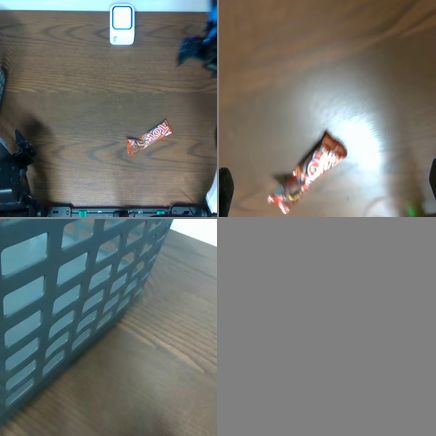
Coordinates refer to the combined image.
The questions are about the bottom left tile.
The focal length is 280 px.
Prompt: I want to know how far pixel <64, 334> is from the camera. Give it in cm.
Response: 22.3 cm

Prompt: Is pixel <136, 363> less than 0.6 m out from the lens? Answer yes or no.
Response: yes

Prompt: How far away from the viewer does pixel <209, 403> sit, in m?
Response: 0.283 m

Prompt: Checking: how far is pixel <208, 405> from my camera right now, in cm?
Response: 28.1 cm

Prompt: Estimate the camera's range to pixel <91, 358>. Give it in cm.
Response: 29.9 cm

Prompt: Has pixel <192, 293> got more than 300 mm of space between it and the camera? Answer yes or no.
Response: yes

